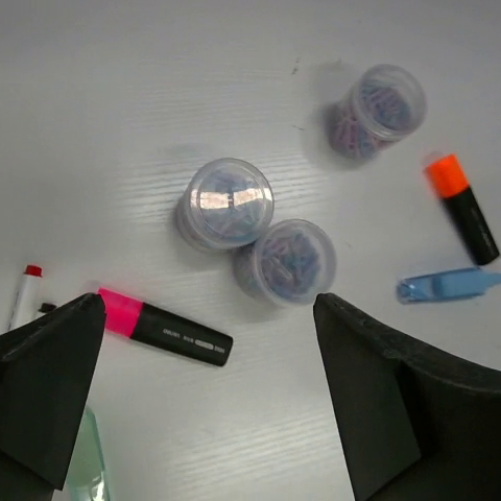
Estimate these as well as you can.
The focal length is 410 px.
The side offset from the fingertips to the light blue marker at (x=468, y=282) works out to 22.1 centimetres to the right.
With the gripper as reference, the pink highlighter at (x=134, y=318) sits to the left.
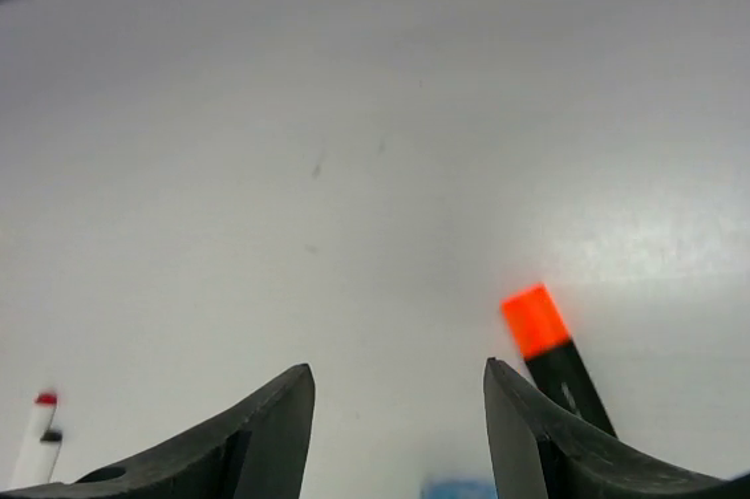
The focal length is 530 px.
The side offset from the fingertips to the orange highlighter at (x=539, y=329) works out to 7.1 centimetres to the right.
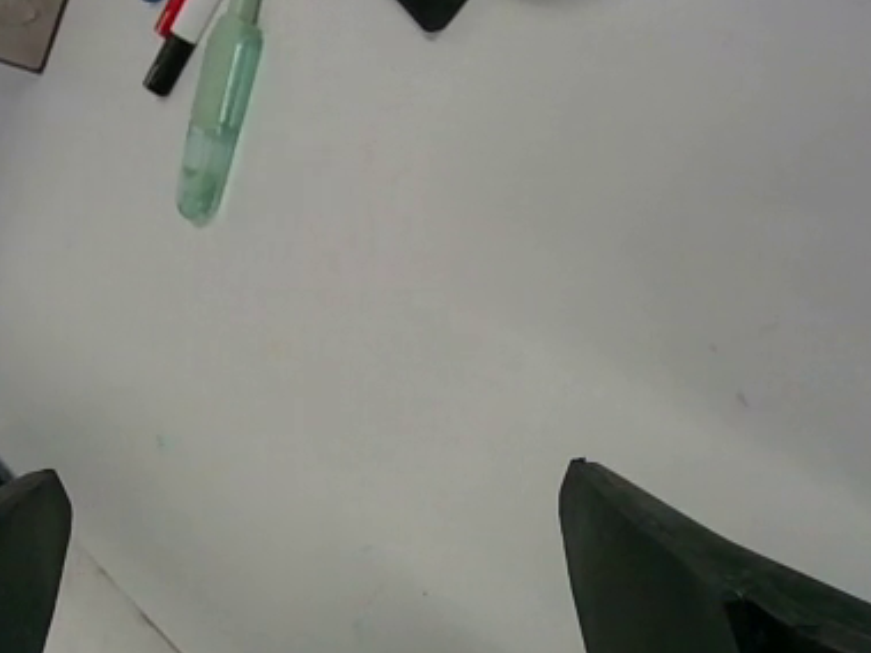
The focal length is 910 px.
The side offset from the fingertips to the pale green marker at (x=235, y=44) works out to 3.9 centimetres to the left.
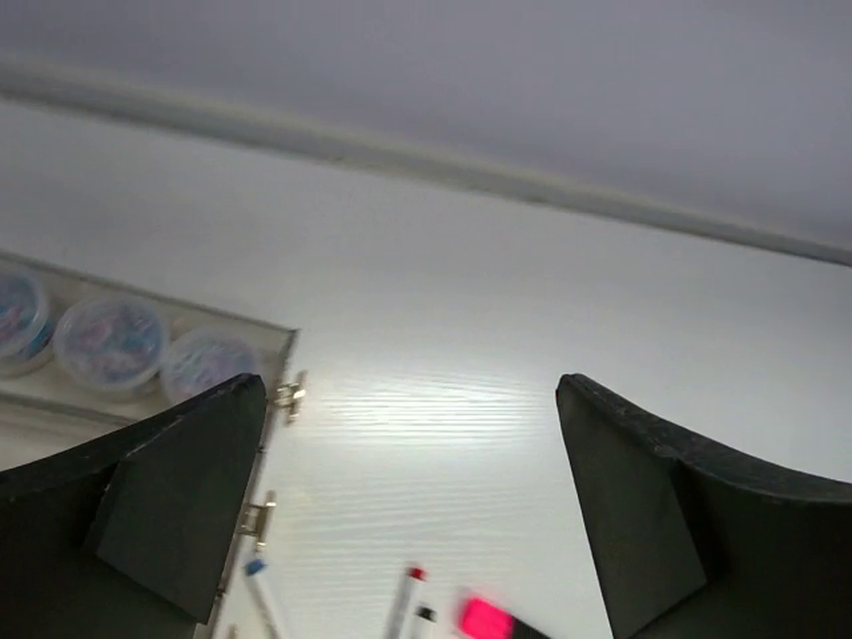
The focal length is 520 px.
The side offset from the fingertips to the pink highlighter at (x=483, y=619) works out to 4.6 centimetres to the right.
